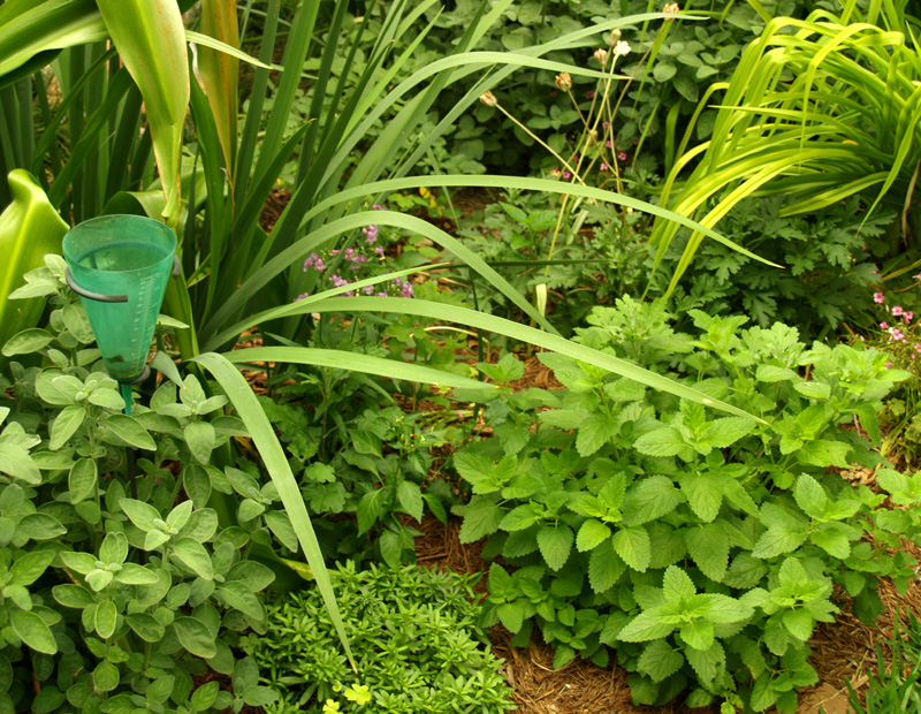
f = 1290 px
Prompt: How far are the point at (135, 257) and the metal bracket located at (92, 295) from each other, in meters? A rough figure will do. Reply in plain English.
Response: Somewhere around 0.1 metres.

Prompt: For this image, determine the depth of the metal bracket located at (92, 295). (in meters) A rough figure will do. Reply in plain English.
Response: That's 1.3 metres.

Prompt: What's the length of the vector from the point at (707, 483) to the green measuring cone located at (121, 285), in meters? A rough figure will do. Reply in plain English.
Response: 0.9 metres

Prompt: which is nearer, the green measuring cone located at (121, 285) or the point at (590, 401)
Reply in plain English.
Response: The green measuring cone located at (121, 285) is in front.

